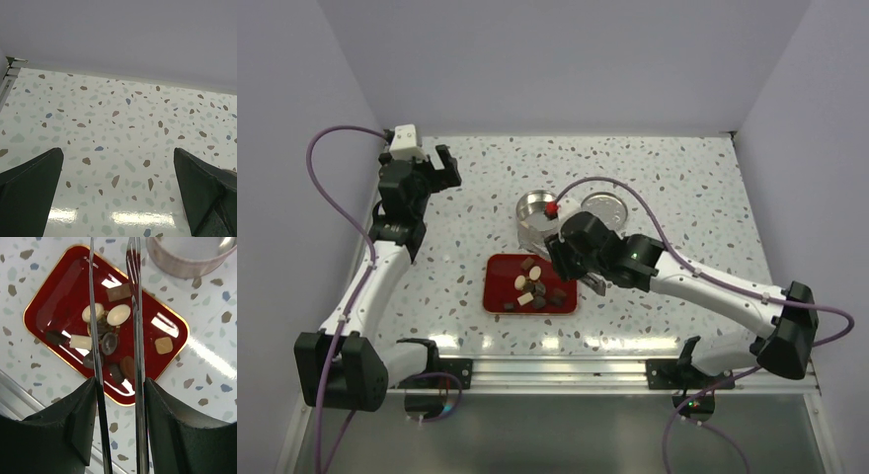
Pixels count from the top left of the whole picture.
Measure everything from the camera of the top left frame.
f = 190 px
**Camera distance of the table at (115, 128) (inches)? No need to be exact. Tell me briefly.**
About 18 in.

**In this image, is the surface at (78, 110) over 30 in away from the camera? Yes or no?**
no

**Estimate the camera's range to the surface at (127, 129). I need it in inches. No need to be exact. Tell me briefly.**
Roughly 18 in.

**Need depth of the surface at (54, 78) from the camera. I need it in inches. No need to be exact. Tell me briefly.**
21 in from the camera.

**Do you think the surface at (112, 43) or the surface at (207, 179) is closer to the camera? Tell me briefly.**
Going with the surface at (207, 179).

**Guess how far the surface at (100, 94) is from the lens. I need it in inches. No need to be exact. Tell me briefly.**
It's 20 in away.

**Checking: how far is the surface at (222, 116) from my camera right now (inches)? No need to be exact. Tell me briefly.**
It's about 20 in away.

